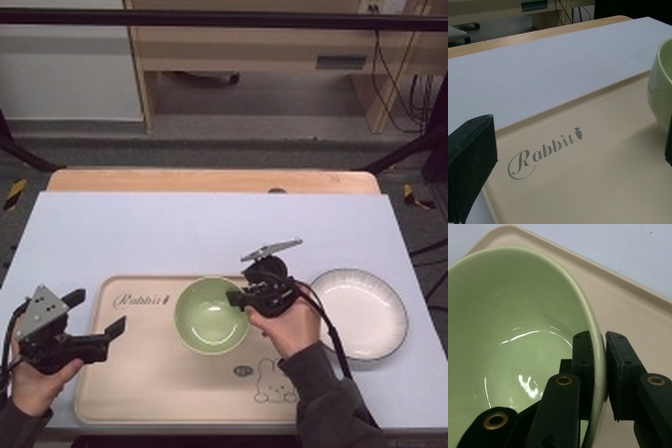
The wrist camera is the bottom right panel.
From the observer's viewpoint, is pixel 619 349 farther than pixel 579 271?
No

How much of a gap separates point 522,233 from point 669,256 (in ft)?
0.598

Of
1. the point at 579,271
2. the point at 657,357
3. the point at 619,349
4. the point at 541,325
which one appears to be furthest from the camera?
the point at 579,271

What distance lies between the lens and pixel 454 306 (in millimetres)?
115

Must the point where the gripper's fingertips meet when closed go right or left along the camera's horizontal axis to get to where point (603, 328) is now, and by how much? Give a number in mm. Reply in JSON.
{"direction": "right", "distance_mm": 20}

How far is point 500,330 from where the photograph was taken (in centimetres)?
13.4

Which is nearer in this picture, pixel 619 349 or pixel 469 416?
pixel 619 349

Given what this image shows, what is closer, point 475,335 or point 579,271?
point 475,335

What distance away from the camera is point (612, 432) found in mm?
152

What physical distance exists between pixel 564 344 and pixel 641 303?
97 millimetres

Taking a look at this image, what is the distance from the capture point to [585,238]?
23.7 centimetres

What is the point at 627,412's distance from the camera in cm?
7.1

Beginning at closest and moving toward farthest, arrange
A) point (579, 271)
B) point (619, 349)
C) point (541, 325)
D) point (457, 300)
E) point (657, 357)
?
point (619, 349), point (457, 300), point (541, 325), point (657, 357), point (579, 271)

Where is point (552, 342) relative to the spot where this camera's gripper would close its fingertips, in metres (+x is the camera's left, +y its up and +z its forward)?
(0.025, 0.002, 0.023)

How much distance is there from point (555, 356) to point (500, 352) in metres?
0.037

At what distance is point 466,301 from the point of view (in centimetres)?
11.5

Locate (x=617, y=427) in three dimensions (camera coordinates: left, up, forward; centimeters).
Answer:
(-4.4, -7.1, 15.2)

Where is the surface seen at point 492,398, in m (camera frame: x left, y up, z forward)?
(0.045, -0.042, 0.141)

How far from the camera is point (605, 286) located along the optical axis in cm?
20.2

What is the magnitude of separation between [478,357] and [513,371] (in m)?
0.024

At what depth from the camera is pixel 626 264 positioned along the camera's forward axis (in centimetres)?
20.5

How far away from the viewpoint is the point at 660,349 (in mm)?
162

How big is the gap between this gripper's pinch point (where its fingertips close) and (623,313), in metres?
0.088

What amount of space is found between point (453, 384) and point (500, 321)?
0.150ft

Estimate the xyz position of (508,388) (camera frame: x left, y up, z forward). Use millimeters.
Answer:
(34, -35, 138)

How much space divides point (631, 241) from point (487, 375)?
19.6cm

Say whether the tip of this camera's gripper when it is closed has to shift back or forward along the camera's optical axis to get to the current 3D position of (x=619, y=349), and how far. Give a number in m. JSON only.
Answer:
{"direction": "back", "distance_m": 0.032}
